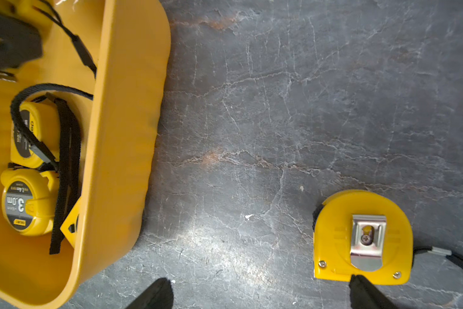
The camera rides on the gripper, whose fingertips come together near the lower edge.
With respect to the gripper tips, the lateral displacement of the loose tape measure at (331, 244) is 1.8 inches right.
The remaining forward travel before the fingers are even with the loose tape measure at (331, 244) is 1.5 inches.
